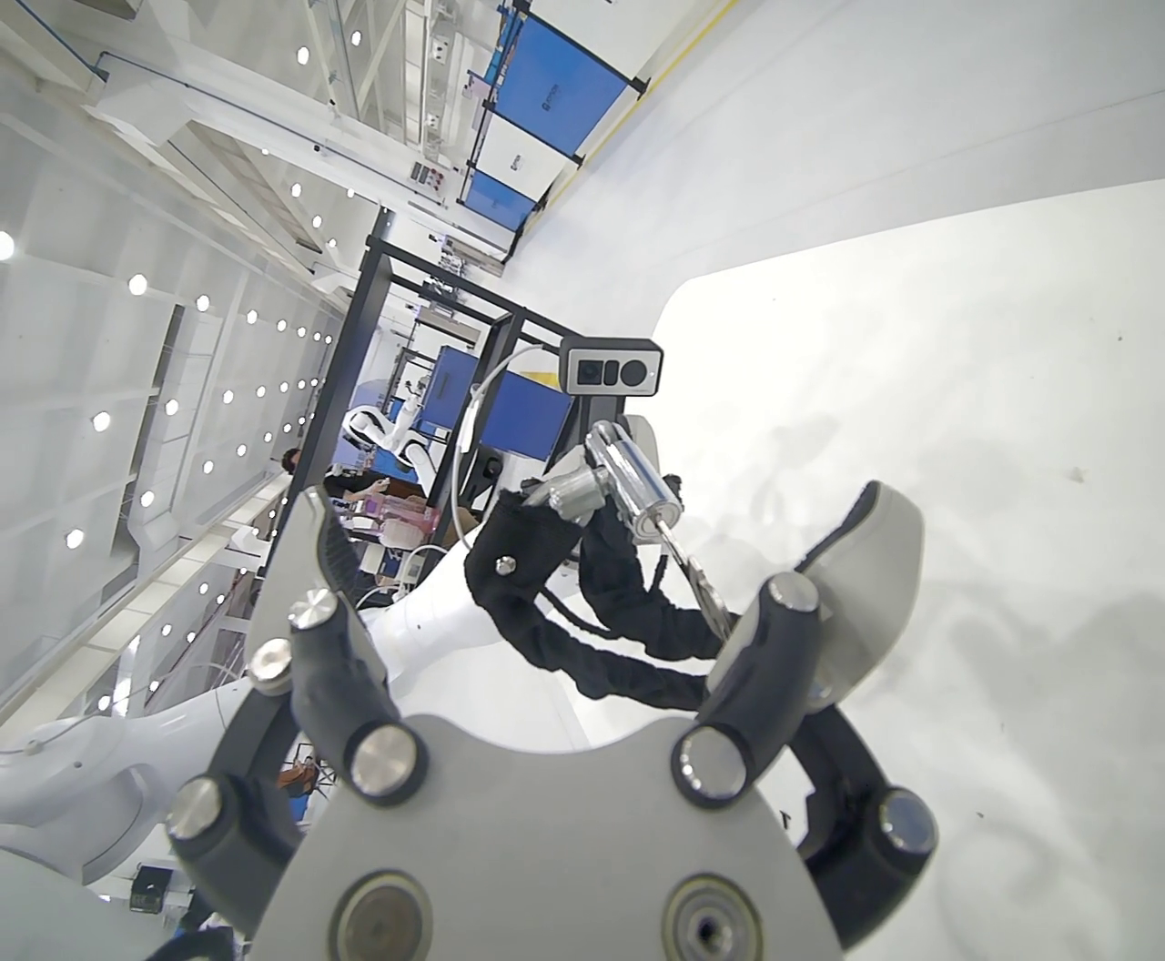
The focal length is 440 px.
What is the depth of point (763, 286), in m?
0.492
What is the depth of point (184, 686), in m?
4.906
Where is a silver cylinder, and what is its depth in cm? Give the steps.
Position in the image: (641, 495)
Opposite edges: (610, 494), (652, 465)
Span in the image = sqrt((652 - 610)^2 + (494 - 465)^2) = 51 px
Real span ≈ 1.8 cm
Distance = focal length * real span / span in the image = 440 * 1.8 / 51 = 15.5 cm
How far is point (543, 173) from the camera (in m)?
4.732
